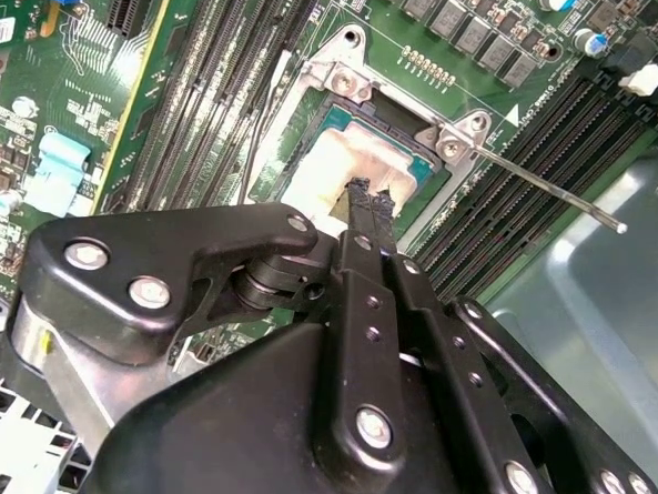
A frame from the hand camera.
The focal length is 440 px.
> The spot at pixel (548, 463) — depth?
Looking through the camera, the spot at pixel (548, 463) is about 9 cm away.
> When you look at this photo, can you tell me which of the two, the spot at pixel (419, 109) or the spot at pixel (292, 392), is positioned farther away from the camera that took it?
Measured from the camera, the farther of the spot at pixel (419, 109) and the spot at pixel (292, 392) is the spot at pixel (419, 109).
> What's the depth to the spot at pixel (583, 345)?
From where the picture was taken, the spot at pixel (583, 345) is about 16 cm away.
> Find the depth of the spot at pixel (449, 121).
The distance from the camera to the spot at pixel (449, 121) is 16 cm.
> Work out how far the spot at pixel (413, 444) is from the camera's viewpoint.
In this image, the depth of the spot at pixel (413, 444) is roughly 7 cm.
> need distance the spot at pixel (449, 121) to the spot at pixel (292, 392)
distance from the spot at pixel (449, 121) to the spot at pixel (292, 392) is roughly 13 cm
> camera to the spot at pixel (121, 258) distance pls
The distance between the lens and the spot at pixel (121, 258) is 7 cm.
